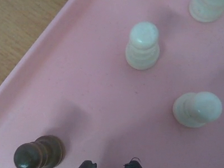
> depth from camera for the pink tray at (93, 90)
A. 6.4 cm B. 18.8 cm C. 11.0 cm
C. 11.0 cm
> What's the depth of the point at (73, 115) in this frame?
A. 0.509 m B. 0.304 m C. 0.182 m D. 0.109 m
D. 0.109 m
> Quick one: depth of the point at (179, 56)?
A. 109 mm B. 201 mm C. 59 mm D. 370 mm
A. 109 mm
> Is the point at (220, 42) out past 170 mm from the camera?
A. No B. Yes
A. No
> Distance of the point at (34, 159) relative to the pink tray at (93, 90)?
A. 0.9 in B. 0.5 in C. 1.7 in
C. 1.7 in
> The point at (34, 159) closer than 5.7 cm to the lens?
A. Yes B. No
B. No
